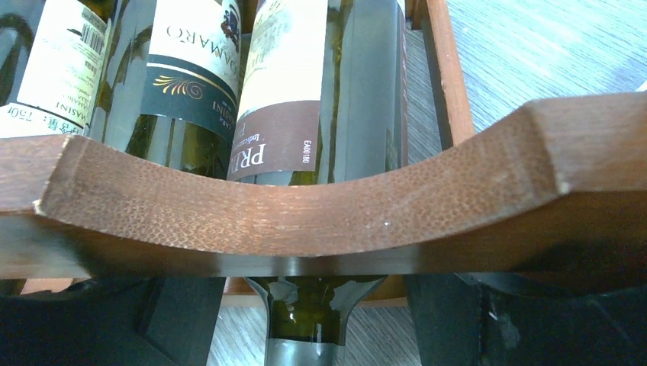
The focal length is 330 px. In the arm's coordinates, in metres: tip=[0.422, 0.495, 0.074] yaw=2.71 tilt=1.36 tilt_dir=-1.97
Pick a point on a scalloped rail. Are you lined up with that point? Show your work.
Scalloped rail: at (524, 202)
Where the gripper would land if lowered vertically: (312, 226)
Error right in the picture: about 0.042 m
Error up in the picture: about -0.034 m (measured parallel to the ground, though from here the point appears above the landing spot)
Picture right, in the arm's axes = (cos(yaw), sin(yaw)) = (cos(2.71), sin(2.71)) = (-0.908, 0.418)
Picture up, in the arm's axes = (-sin(yaw), cos(yaw)) = (-0.418, -0.908)
Move = error right * picture right + error up * picture up = 0.042 * (-0.908, 0.418) + (-0.034) * (-0.418, -0.908) = (-0.024, 0.048) m
Goal = tip + move = (0.422, 0.495) + (-0.024, 0.048) = (0.398, 0.543) m
Length of the move = sqrt((-0.024)^2 + 0.048^2) = 0.054 m
Lined up (within 0.02 m)? 0.054 >= 0.02, so no
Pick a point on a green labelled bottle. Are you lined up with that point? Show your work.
Green labelled bottle: at (167, 99)
Where the gripper would land if lowered vertically: (312, 226)
Error right in the picture: about -0.064 m
Error up in the picture: about 0.052 m
Picture right, in the arm's axes = (cos(yaw), sin(yaw)) = (cos(2.71), sin(2.71)) = (-0.908, 0.418)
Picture up, in the arm's axes = (-sin(yaw), cos(yaw)) = (-0.418, -0.908)
Move = error right * picture right + error up * picture up = -0.064 * (-0.908, 0.418) + 0.052 * (-0.418, -0.908) = (0.036, -0.074) m
Goal = tip + move = (0.422, 0.495) + (0.036, -0.074) = (0.458, 0.421) m
Length of the move = sqrt(0.036^2 + (-0.074)^2) = 0.082 m
Lined up (within 0.02 m)? 0.082 >= 0.02, so no
